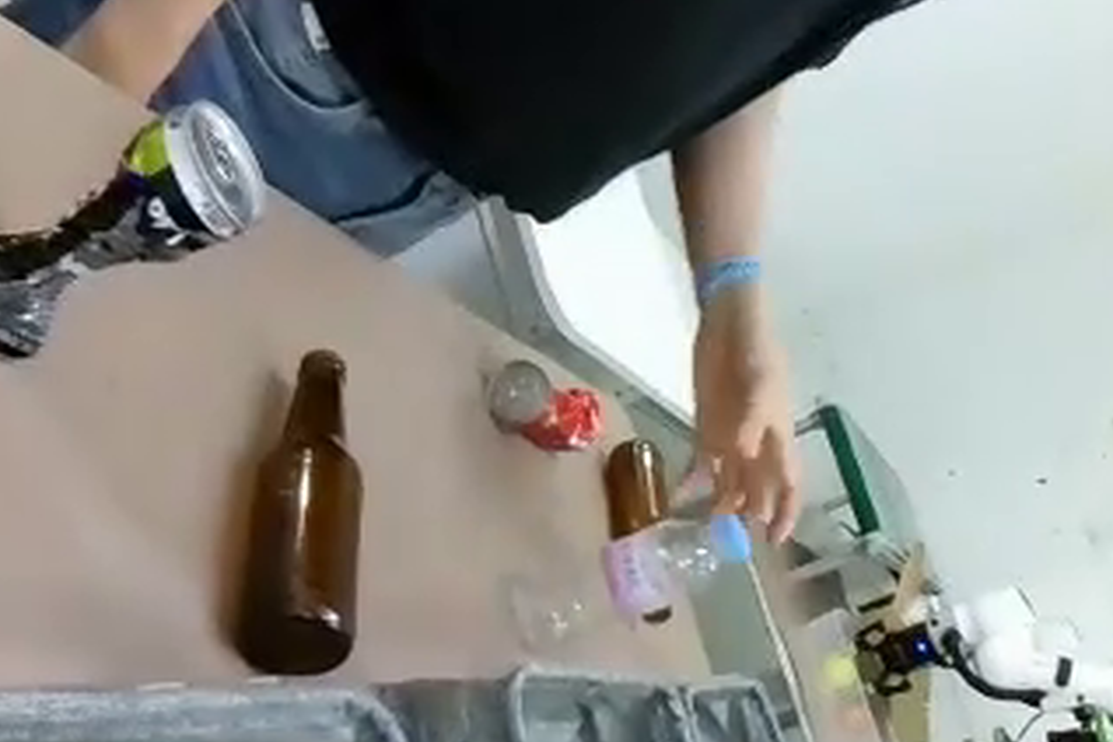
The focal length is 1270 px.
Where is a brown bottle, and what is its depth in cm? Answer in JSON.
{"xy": [299, 589], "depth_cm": 55.8}
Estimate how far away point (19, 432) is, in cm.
47.1
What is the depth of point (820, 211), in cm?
358.0
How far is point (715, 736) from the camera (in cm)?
111.6
